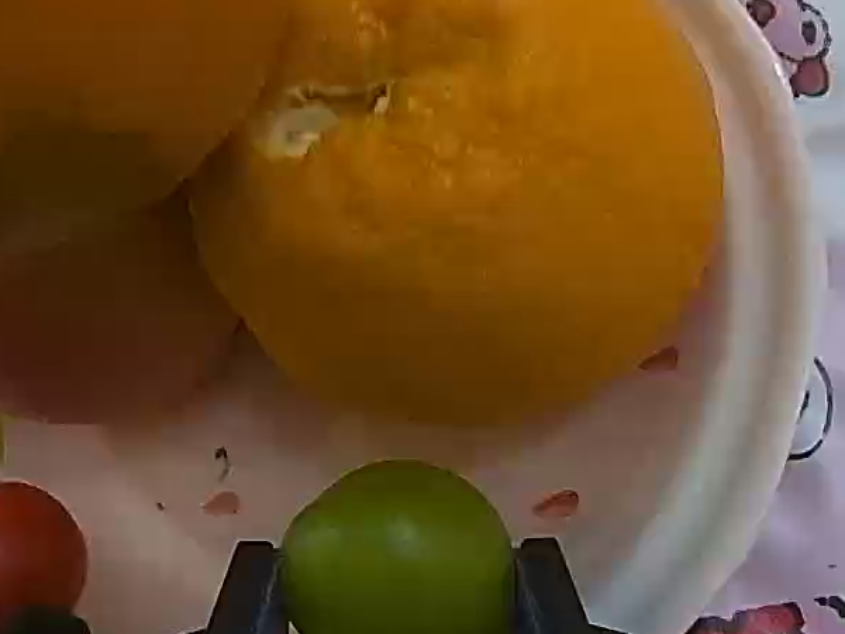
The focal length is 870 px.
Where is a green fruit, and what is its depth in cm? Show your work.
Location: (396, 564)
Edge pixels: (283, 570), (511, 578)
Apparent size = √((511 - 283)² + (578 - 570)²) = 228 px
True size ≈ 3.1 cm
Distance from the camera = focal length · true size / apparent size = 870 · 3.1 / 228 = 11.8 cm
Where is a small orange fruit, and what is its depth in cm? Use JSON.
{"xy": [466, 200], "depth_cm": 10.1}
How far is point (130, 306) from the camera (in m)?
0.140
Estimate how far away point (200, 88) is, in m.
0.089
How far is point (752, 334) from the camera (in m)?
0.123
